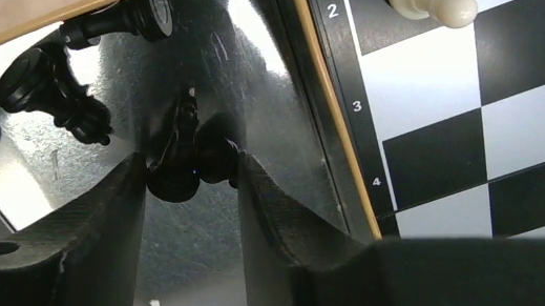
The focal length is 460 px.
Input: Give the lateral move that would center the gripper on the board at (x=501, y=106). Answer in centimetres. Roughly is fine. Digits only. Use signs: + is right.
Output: 10
